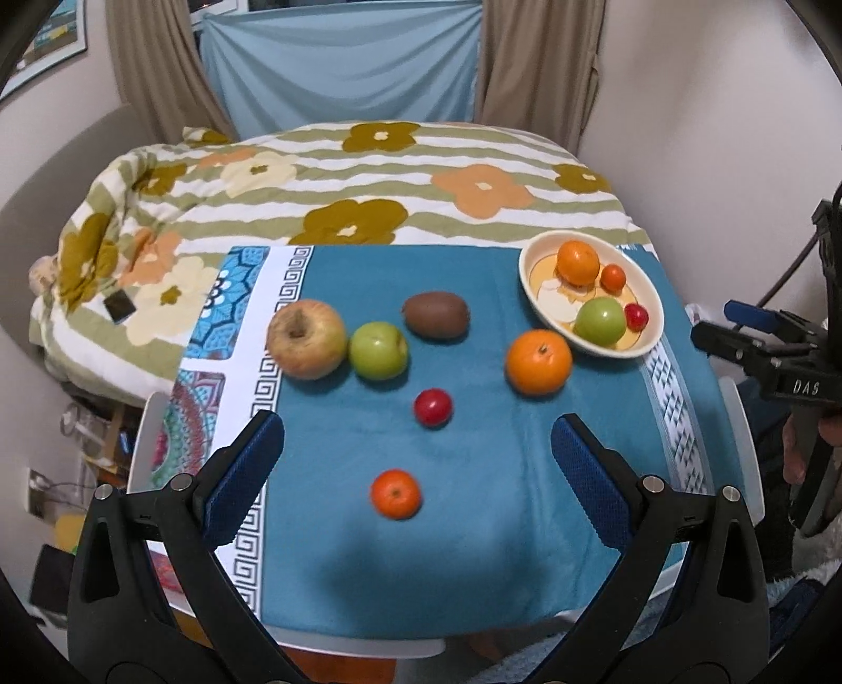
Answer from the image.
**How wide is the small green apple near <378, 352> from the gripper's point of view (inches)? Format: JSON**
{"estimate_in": 2.0}

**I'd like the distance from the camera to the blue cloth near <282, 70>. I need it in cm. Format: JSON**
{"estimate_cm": 105.3}

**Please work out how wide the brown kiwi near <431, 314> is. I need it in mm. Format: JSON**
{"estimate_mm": 64}

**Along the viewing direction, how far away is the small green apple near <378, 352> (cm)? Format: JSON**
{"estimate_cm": 26.5}

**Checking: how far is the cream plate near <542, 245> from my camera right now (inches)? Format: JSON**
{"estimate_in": 15.4}

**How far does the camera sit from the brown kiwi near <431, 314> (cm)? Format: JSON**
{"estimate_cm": 30.8}

